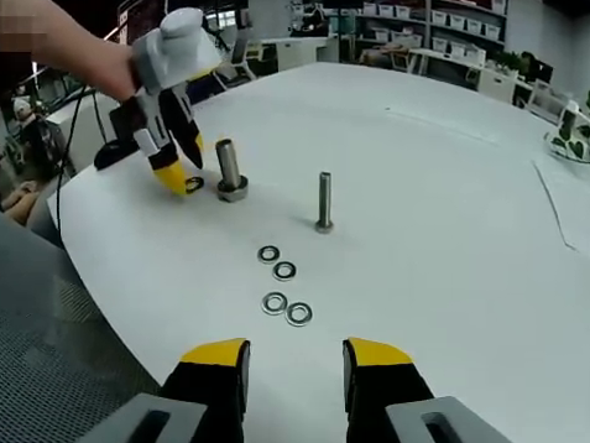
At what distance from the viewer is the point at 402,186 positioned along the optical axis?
0.296 metres

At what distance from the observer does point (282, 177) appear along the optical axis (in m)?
0.322

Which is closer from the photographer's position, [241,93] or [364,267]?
[364,267]

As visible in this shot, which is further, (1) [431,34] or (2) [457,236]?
(1) [431,34]

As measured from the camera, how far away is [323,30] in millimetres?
3287

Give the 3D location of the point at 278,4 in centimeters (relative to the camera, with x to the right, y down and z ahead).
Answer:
(-25.0, -404.5, 361.0)

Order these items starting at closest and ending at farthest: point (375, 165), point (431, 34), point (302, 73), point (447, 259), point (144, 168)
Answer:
1. point (447, 259)
2. point (375, 165)
3. point (144, 168)
4. point (302, 73)
5. point (431, 34)

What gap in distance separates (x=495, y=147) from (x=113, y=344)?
0.637 metres

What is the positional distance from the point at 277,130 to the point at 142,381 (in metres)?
0.412

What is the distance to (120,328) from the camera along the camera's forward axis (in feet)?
0.572

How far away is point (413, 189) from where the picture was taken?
0.952ft

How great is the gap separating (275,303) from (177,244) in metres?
0.124

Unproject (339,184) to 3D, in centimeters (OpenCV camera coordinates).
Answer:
(5.3, -4.3, 30.4)

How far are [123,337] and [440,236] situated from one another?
0.308 meters

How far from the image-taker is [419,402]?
0.187 feet

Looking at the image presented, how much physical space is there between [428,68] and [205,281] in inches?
174.86

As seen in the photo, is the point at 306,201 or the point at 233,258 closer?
the point at 233,258

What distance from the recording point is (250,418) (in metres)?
0.128

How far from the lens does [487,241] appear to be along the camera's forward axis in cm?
22.1

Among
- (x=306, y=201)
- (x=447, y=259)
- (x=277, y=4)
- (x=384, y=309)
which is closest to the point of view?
(x=384, y=309)

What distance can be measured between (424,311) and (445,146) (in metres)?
0.318

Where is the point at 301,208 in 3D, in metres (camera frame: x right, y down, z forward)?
(0.007, -0.014, 0.276)

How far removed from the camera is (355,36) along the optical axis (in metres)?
3.414
